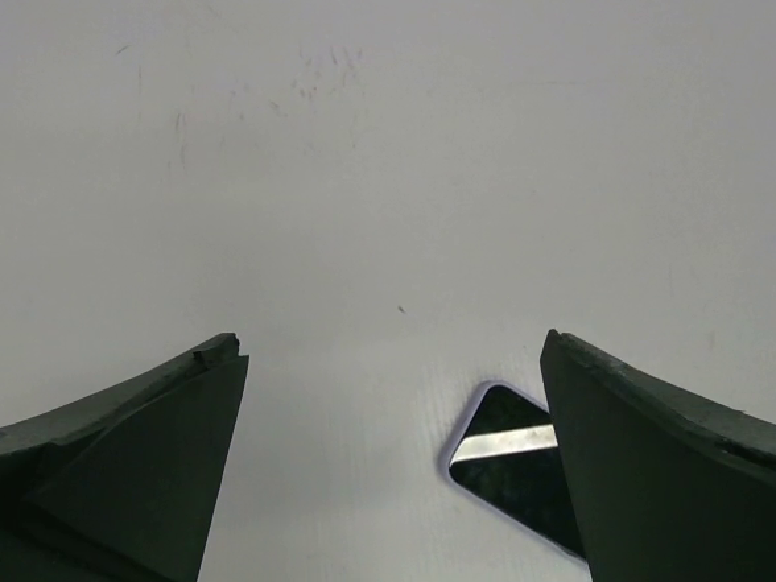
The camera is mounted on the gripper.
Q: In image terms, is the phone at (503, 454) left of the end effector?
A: No.
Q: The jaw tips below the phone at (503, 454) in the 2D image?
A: No.
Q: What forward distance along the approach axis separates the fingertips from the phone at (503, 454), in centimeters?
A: 5 centimeters.
